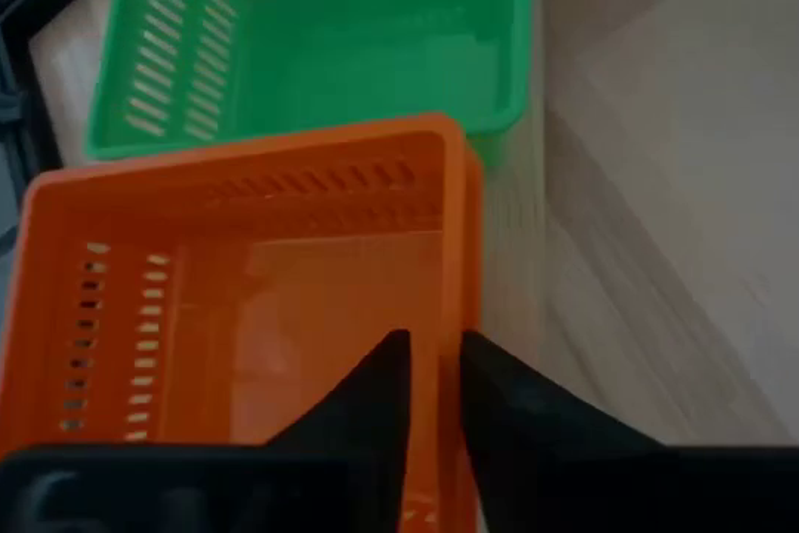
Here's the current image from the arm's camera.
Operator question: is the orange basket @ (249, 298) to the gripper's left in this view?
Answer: yes
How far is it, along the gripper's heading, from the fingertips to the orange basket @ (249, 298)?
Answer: Around 0.08 meters to go.
